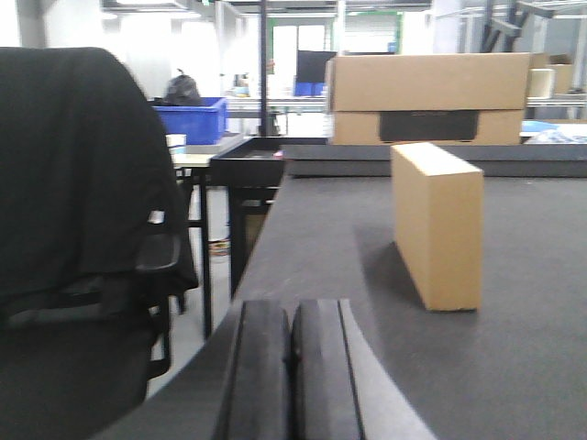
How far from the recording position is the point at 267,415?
75mm

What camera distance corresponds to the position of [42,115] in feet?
3.495

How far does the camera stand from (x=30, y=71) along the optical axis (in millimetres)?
1071

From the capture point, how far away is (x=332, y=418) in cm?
7.3

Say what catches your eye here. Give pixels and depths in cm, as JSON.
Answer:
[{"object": "big box", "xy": [429, 97], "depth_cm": 114.5}, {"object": "chair", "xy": [74, 229], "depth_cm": 114.3}]

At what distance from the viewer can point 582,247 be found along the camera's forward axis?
2.200 feet

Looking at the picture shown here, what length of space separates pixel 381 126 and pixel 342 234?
0.517 meters

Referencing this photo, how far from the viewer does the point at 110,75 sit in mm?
1102

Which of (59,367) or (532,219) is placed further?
(59,367)

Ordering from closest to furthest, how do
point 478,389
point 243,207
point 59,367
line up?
point 478,389 → point 59,367 → point 243,207

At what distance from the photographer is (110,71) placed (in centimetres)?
110.4

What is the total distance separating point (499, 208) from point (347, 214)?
29.7 centimetres

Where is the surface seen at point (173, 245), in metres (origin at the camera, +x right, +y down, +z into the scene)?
(-0.252, 0.103, 1.033)

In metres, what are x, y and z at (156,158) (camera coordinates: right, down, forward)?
(-0.336, -0.111, 1.191)

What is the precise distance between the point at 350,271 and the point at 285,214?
0.978 ft

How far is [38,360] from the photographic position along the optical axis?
1.042 m

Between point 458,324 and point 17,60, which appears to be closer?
point 458,324

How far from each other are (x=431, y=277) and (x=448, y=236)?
0.048 metres
